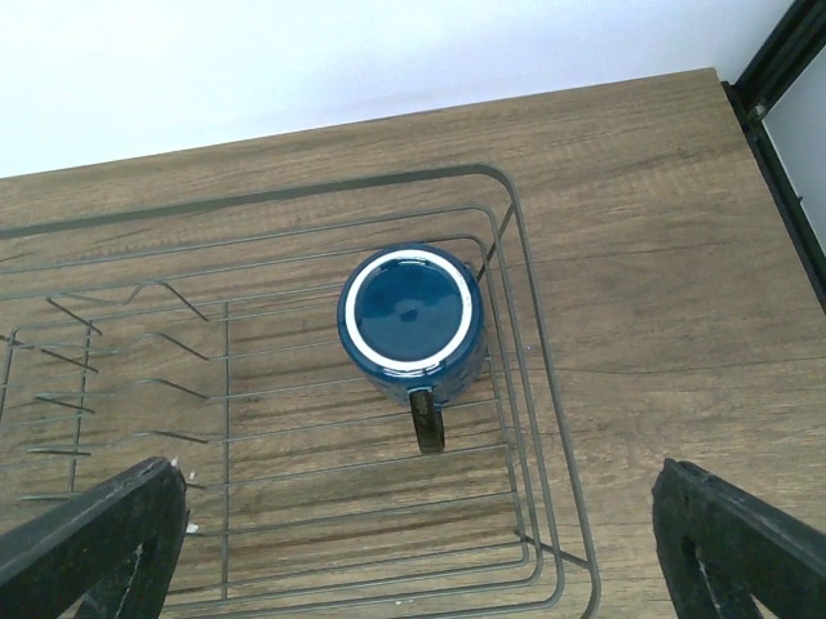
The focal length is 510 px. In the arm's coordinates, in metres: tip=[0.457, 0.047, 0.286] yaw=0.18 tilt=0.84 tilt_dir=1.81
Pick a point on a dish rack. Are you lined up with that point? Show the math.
Dish rack: at (204, 361)
Spot straight below the gripper: (442, 512)
Error right in the picture ~ -0.184 m
Error up in the picture ~ 0.108 m
Picture right, in the arm's axes = (cos(yaw), sin(yaw)) = (cos(0.18), sin(0.18)) = (0.984, 0.179)
Picture up, in the arm's axes = (-sin(yaw), cos(yaw)) = (-0.179, 0.984)
Move = error right * picture right + error up * picture up = -0.184 * (0.984, 0.179) + 0.108 * (-0.179, 0.984) = (-0.200, 0.073) m
Target = tip + move = (0.457, 0.047) + (-0.200, 0.073) = (0.257, 0.120) m
Distance to move = sqrt((-0.200)**2 + 0.073**2) = 0.213 m
Lined up (within 0.02 m)? 0.213 >= 0.02, so no
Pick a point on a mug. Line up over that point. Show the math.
Mug: at (411, 312)
Spot straight below the gripper: (442, 512)
Error right in the picture ~ -0.014 m
Error up in the picture ~ 0.101 m
Picture right, in the arm's axes = (cos(yaw), sin(yaw)) = (cos(0.18), sin(0.18)) = (0.984, 0.179)
Picture up, in the arm's axes = (-sin(yaw), cos(yaw)) = (-0.179, 0.984)
Move = error right * picture right + error up * picture up = -0.014 * (0.984, 0.179) + 0.101 * (-0.179, 0.984) = (-0.032, 0.097) m
Target = tip + move = (0.457, 0.047) + (-0.032, 0.097) = (0.425, 0.144) m
Distance to move = sqrt((-0.032)**2 + 0.097**2) = 0.102 m
Lined up to begin with (within 0.02 m)? 0.102 >= 0.02, so no
